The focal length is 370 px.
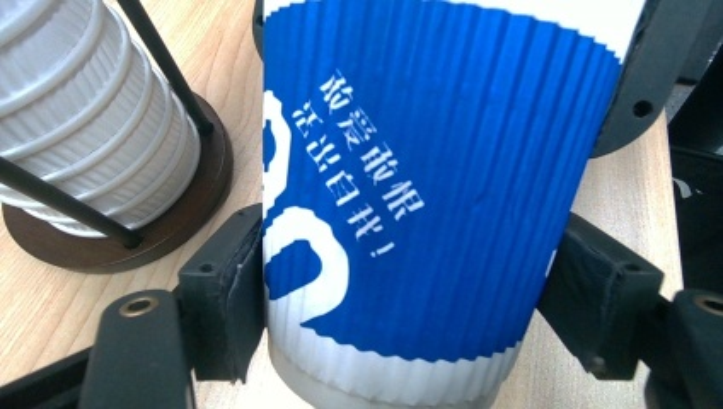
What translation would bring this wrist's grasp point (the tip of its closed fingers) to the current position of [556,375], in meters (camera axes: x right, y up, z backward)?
(0.067, -0.060, -0.031)

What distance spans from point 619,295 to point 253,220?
0.074 meters

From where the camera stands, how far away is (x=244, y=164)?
194 millimetres

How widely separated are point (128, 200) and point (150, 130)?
1.22 inches

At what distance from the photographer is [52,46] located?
0.335ft

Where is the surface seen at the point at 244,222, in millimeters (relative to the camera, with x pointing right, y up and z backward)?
(-27, -4, -85)

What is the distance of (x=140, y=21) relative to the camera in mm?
131

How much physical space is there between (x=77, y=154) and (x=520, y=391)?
0.182m

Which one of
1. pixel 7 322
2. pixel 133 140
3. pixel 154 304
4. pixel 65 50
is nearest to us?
pixel 154 304

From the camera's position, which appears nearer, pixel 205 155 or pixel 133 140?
pixel 133 140

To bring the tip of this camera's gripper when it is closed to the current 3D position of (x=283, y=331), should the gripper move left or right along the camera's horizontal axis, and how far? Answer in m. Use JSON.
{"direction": "left", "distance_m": 0.025}

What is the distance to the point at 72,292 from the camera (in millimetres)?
167

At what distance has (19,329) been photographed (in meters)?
0.160

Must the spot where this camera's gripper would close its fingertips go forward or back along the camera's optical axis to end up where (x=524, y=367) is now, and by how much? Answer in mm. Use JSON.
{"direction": "forward", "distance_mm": 33}

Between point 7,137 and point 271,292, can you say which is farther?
point 7,137

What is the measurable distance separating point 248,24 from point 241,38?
0.50 inches

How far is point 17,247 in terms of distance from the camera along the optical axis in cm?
17.7

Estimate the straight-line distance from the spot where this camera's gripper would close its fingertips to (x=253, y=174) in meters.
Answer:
0.104

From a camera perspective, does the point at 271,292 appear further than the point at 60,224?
No

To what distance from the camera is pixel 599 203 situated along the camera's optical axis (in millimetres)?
176

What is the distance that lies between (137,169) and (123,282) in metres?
0.059

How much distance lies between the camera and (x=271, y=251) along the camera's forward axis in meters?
0.070

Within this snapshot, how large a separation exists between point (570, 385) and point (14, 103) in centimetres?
20.6

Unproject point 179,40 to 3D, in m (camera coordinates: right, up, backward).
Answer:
(-0.118, 0.106, -0.237)

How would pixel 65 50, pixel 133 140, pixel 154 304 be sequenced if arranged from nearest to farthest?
pixel 154 304 < pixel 65 50 < pixel 133 140

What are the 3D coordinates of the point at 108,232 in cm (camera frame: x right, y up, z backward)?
(-10.2, -1.1, -14.8)

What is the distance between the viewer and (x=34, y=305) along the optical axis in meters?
0.165
